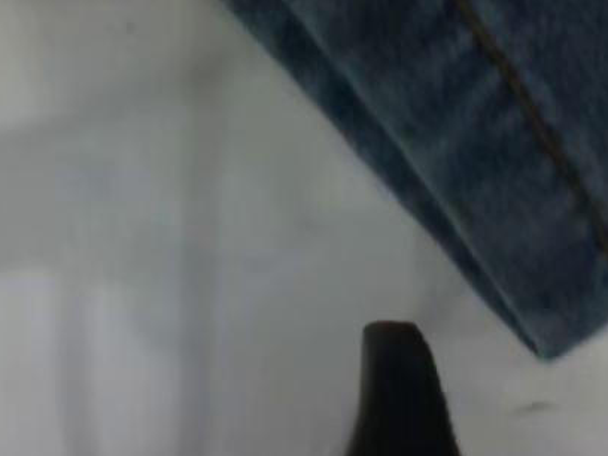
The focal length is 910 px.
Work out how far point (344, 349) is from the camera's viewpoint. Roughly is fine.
159 millimeters
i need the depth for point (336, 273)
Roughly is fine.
148 millimeters
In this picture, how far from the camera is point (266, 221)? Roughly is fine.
140 millimeters
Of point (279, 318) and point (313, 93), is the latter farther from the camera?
no
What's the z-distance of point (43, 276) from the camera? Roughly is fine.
140 millimeters
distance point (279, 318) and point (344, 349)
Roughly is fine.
14 millimeters
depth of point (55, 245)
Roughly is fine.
137 millimeters
